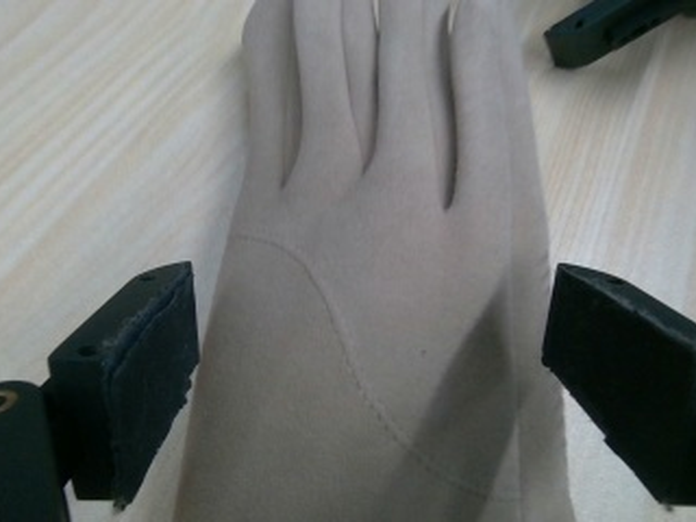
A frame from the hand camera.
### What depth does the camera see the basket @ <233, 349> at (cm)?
not in the image

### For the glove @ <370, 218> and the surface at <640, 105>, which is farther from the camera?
the surface at <640, 105>

